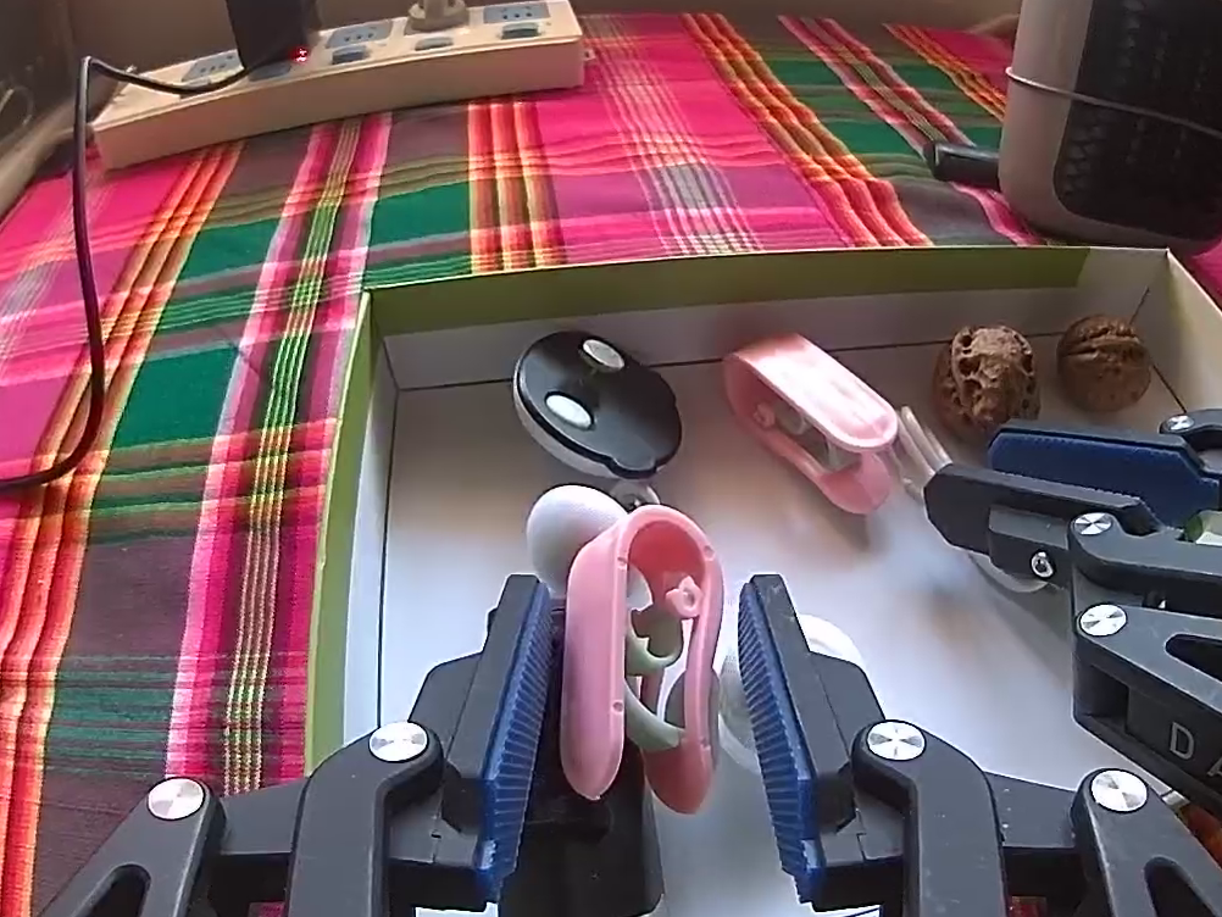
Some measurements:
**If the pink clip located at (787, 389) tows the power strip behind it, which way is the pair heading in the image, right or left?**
Right

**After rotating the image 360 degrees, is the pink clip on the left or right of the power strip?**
Right

